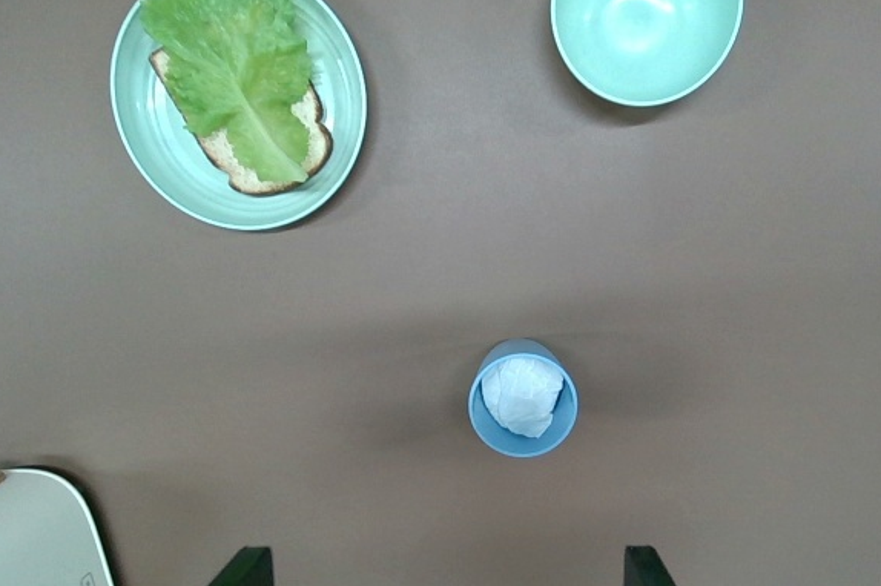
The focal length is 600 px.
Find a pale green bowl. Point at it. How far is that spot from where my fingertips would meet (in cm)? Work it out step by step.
Where the fingertips would meet: pixel (451, 559), depth ≈ 16.4 cm
Pale green bowl: pixel (645, 29), depth ≈ 45.5 cm
Ahead = object depth − fingertip depth = 45.5 − 16.4 = 29.1 cm
Right of the fingertips ≈ 13.1 cm
Down from the fingertips ≈ -29.7 cm
Distance = √(ahead² + right² + down²) = √(29.1² + 13.1² + (-29.7)²) = 43.6 cm
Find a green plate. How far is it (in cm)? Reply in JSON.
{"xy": [164, 151], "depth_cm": 47.7}
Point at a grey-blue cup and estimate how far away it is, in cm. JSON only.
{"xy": [505, 442], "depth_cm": 45.3}
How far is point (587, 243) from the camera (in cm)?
50.3
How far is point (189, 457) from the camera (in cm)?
55.0
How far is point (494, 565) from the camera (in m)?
0.571
